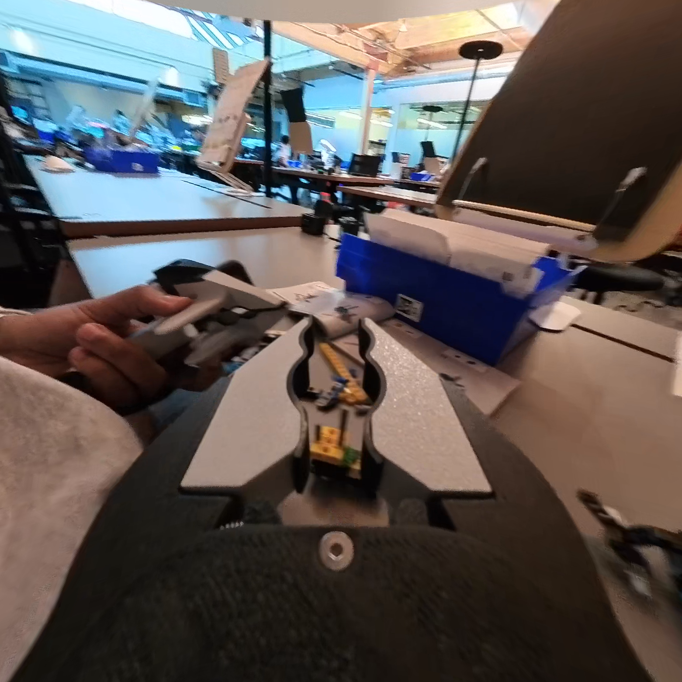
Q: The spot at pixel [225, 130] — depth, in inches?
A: Maybe 48.5 inches.
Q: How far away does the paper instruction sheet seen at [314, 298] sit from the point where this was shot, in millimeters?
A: Somewhere near 467 millimeters.
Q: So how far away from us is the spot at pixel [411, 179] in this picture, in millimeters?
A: 4608 millimeters or so.
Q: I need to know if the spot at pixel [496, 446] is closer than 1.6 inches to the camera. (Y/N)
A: N
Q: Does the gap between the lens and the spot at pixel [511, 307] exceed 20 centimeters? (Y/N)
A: Y
